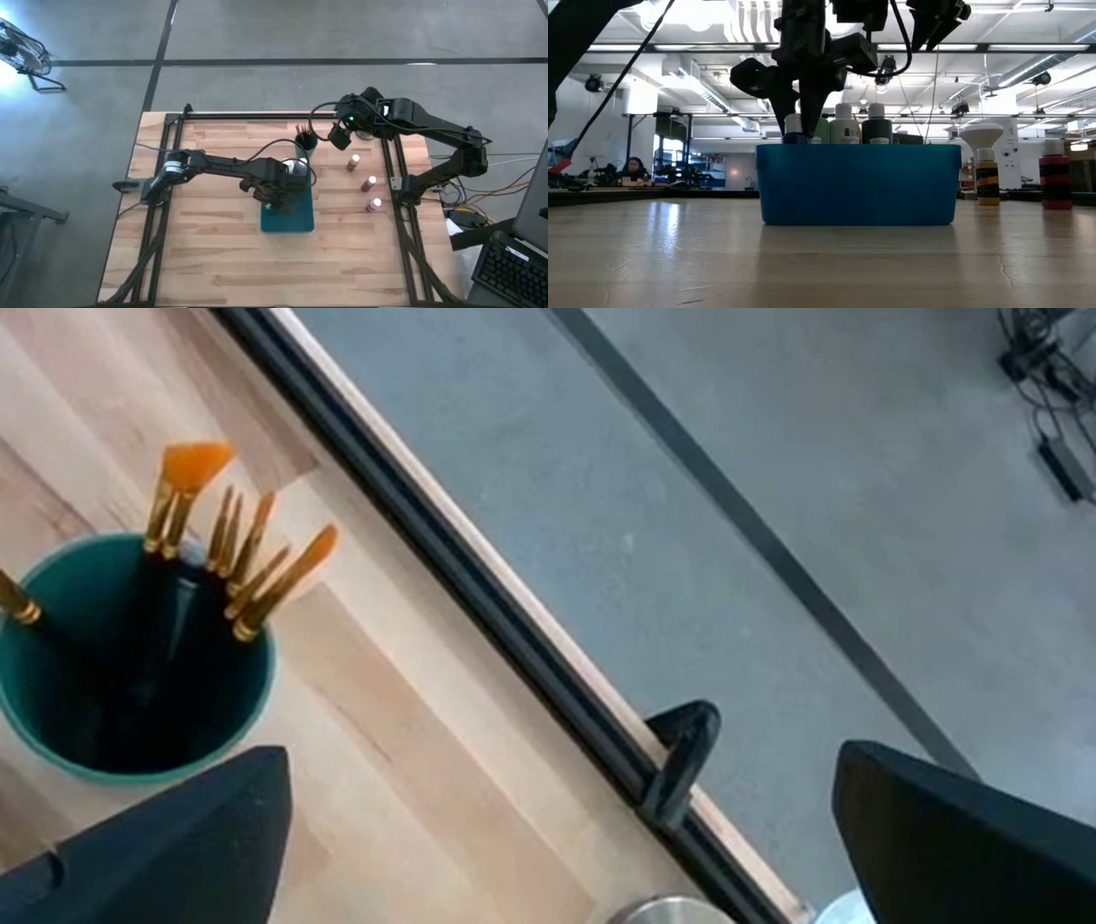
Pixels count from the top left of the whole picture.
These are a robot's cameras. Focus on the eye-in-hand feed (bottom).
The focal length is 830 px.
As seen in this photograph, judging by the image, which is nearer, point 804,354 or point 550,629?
point 550,629

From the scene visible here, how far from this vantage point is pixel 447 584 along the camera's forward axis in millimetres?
468

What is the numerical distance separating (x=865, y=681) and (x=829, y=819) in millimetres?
336

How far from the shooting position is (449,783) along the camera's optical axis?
1.395ft

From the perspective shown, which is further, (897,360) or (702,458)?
(897,360)

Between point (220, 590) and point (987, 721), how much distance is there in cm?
200.8

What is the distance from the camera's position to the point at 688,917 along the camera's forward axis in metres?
0.438

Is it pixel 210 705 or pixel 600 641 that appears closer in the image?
pixel 210 705

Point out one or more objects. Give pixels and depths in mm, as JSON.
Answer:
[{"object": "green cup", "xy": [130, 677], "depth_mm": 315}]

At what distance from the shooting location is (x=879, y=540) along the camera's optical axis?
1.996 m

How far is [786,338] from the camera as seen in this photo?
2108 millimetres

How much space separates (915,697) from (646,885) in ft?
5.240

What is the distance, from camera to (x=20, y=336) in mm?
411

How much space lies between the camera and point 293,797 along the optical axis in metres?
0.390

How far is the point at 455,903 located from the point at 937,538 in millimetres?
1984

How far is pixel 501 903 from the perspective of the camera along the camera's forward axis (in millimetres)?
414

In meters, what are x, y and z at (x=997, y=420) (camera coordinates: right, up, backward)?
(1.248, 0.541, -2.383)

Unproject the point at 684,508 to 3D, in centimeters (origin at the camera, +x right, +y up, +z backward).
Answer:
(28.1, 22.5, -176.2)
